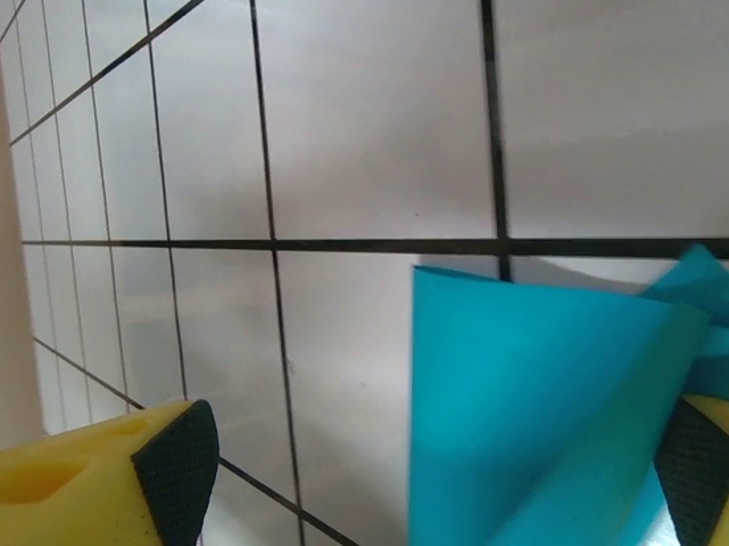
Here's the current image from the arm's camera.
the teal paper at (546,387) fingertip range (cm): 2.8
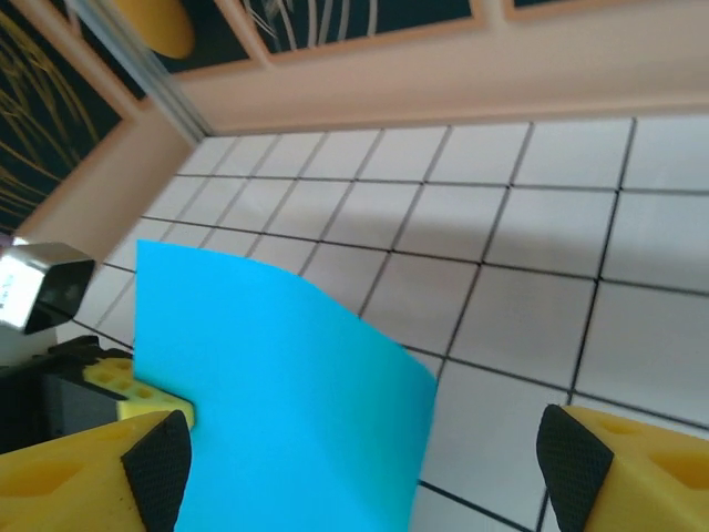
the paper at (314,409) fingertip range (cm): 13.8
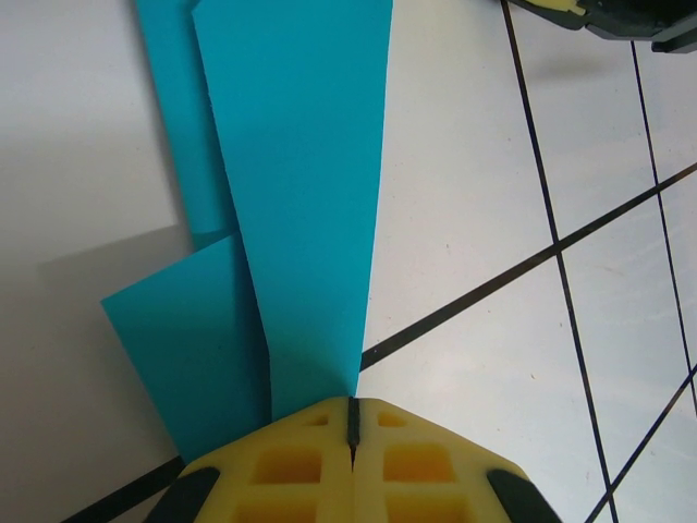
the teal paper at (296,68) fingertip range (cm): 7.4
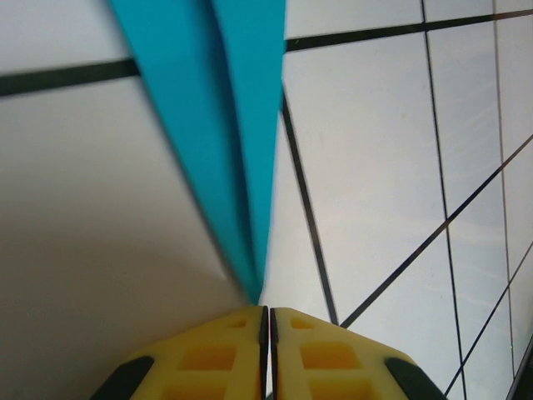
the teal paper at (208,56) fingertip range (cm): 7.3
